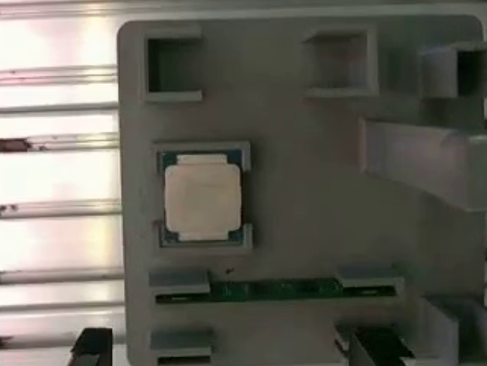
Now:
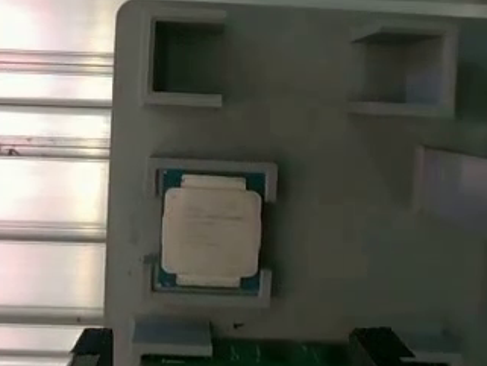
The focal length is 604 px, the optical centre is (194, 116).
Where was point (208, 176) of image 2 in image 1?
[198, 155]
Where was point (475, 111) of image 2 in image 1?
[405, 88]
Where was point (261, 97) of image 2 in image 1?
[235, 91]
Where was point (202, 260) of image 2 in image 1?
[197, 220]
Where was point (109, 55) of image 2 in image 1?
[114, 66]
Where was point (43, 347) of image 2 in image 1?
[78, 300]
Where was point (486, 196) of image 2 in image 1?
[401, 151]
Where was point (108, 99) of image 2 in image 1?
[115, 101]
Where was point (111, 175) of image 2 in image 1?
[122, 160]
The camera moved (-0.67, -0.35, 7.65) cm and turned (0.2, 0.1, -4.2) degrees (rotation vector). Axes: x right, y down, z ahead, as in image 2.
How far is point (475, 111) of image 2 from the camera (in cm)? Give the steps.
Same point in image 1: (405, 88)
Lens distortion: small
Corrected for the turn = (405, 88) rotated by (-0.2, -0.1, 4.2) degrees = (405, 106)
Shift in x = 405 - 475 = -70 px
Pixels from centre = 405 - 194 = 211 px
Depth = (focal length * move right - pixels from centre * move ahead) / shift = (604 * (-0.67) - 211 * 7.65) / (-70) = (-404.68 - 1614.15) / (-70) = -2018.83 / (-70) = 28.8 cm
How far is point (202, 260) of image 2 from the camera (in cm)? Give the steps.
Same point in image 1: (197, 220)
Lens distortion: small
Corrected for the turn = (197, 220) rotated by (-0.2, -0.1, 4.2) degrees = (188, 222)
Shift in y = 222 - 260 = -38 px
Pixels from centre = 222 - 116 = 106 px
Depth = (focal length * move down - pixels from centre * move ahead) / shift = (604 * (-0.35) - 106 * 7.65) / (-38) = (-211.4 - 810.9) / (-38) = -1022.3 / (-38) = 26.9 cm
